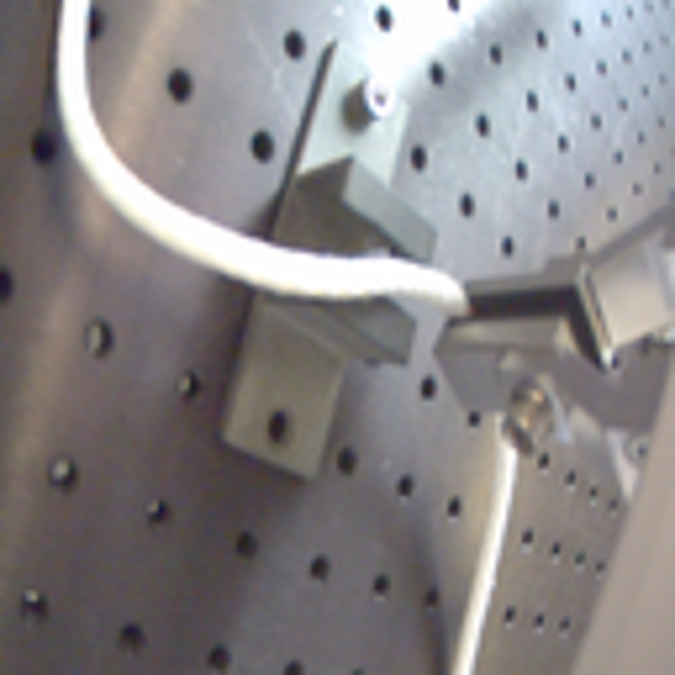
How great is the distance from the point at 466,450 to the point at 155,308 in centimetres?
11.3

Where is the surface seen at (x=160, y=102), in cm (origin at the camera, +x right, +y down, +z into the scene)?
(-4.3, -4.2, 12.2)

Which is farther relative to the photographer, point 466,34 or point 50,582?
point 466,34

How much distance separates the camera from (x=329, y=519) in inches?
6.08

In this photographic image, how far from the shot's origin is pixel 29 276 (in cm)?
10.6

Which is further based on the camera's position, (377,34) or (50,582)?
(377,34)

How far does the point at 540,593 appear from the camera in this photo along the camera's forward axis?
22.3 centimetres

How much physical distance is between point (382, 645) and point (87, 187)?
13.4 centimetres

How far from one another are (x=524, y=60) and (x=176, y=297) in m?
0.158

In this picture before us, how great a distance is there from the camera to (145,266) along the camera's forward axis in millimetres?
121

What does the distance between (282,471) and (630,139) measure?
0.236 m

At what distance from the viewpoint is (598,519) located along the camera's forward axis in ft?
0.829

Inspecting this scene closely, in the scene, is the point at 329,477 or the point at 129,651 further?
the point at 329,477

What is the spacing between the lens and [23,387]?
10.6cm

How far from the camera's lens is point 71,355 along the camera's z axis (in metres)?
0.112

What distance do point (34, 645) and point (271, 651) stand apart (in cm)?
6.4

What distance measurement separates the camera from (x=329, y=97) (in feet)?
0.479

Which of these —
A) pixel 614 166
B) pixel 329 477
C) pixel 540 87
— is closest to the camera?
pixel 329 477

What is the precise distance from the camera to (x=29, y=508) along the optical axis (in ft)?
0.349

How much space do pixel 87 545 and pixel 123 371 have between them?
0.032m

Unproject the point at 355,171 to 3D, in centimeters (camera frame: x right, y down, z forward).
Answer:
(0.3, -2.8, 12.1)

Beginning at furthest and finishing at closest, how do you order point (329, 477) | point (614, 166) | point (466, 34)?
point (614, 166)
point (466, 34)
point (329, 477)

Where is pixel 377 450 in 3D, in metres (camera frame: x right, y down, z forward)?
(0.010, 0.024, 0.164)
